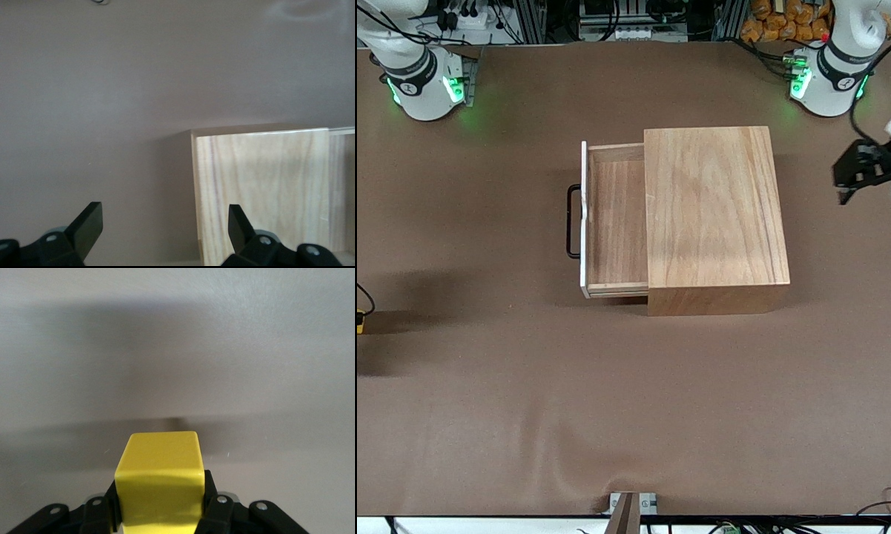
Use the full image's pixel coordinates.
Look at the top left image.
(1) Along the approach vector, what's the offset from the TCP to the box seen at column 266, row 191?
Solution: ~25.8 centimeters.
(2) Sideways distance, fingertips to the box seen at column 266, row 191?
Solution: 18.4 centimeters to the right.
